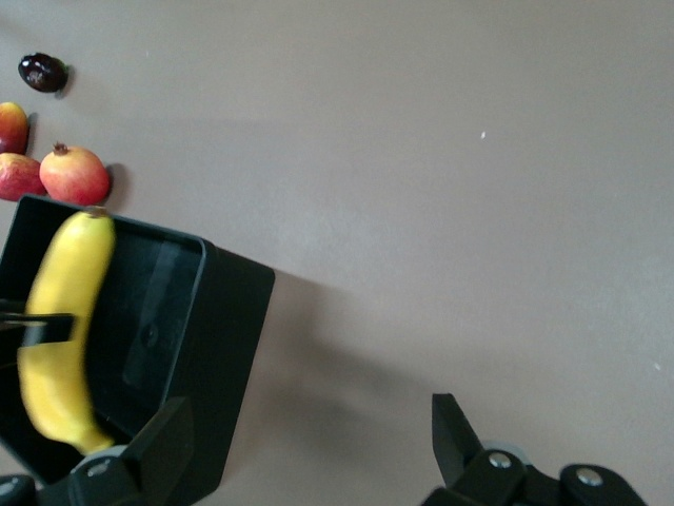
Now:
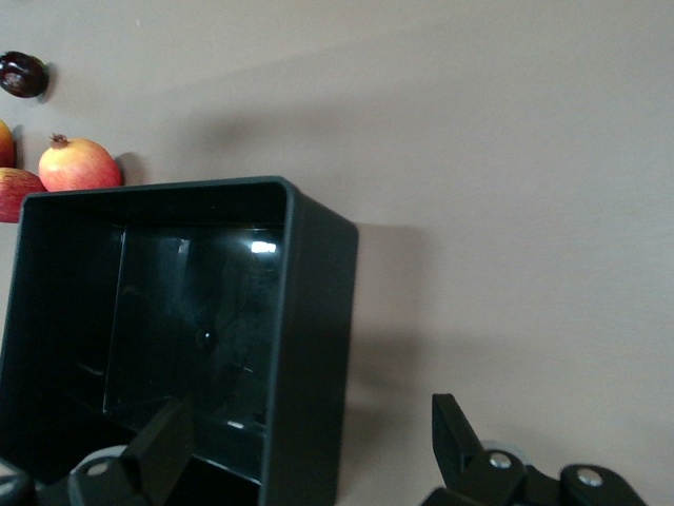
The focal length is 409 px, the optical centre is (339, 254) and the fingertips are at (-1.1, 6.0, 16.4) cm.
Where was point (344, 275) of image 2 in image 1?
[254, 312]
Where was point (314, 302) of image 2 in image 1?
[217, 332]
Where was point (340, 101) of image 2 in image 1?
[285, 168]
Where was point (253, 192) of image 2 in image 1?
[187, 241]
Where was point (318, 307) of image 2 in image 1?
[220, 335]
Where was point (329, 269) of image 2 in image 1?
[236, 308]
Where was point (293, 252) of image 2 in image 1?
[198, 297]
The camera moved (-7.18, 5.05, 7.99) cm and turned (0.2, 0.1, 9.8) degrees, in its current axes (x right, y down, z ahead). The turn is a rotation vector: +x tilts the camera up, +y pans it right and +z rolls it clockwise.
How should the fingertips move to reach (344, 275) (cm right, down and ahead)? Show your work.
Same point in image 1: (254, 312)
Lens distortion: small
Corrected for the turn = (254, 312) rotated by (-0.2, -0.1, -9.8) degrees = (264, 327)
Disparity in x = 264 − 344 = -80 px
Pixels from centre = 264 − 339 = -75 px
Depth = (focal length × move right − pixels from centre × move ahead) ÷ disparity = (409 × (-7.18) − (-75) × 7.99) ÷ (-80) = (-2936.62 − (-599.25)) ÷ (-80) = -2337.37 ÷ (-80) = 29.2 cm
Right of the camera = (x − centre x) × depth ÷ focal length = (344 − 339) × 29.2 ÷ 409 = 0.4 cm
Down from the camera = (y − centre y) × depth ÷ focal length = (275 − 254) × 29.2 ÷ 409 = 1.5 cm
From the fingertips = (right, down, depth) − fingertips = (0.4, 1.5, 29.2) − (-1.1, 6.0, 16.4) = (1.5, -4.5, 12.8) cm
If I closed now, would that point be between the fingertips? no
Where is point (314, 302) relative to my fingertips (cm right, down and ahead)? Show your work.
Same point in image 1: (217, 332)
Lens distortion: small
Corrected for the turn = (217, 332) rotated by (-0.2, -0.1, -9.8) degrees = (231, 353)
Disparity in x = 231 − 314 = -83 px
Pixels from centre = 231 − 339 = -108 px
Depth = (focal length × move right − pixels from centre × move ahead) ÷ disparity = (409 × (-7.18) − (-108) × 7.99) ÷ (-83) = (-2936.62 − (-862.92)) ÷ (-83) = -2073.7 ÷ (-83) = 25.0 cm
Right of the camera = (x − centre x) × depth ÷ focal length = (314 − 339) × 25.0 ÷ 409 = -1.5 cm
Down from the camera = (y − centre y) × depth ÷ focal length = (302 − 254) × 25.0 ÷ 409 = 2.9 cm
From the fingertips = (right, down, depth) − fingertips = (-1.5, 2.9, 25.0) − (-1.1, 6.0, 16.4) = (-0.4, -3.1, 8.6) cm
If I closed now, would that point be between the fingertips? no
